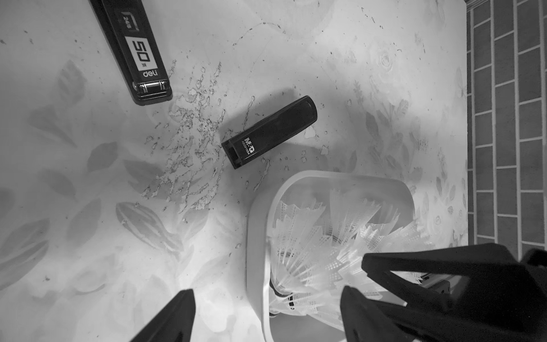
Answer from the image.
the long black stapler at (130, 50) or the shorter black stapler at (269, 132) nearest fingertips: The shorter black stapler
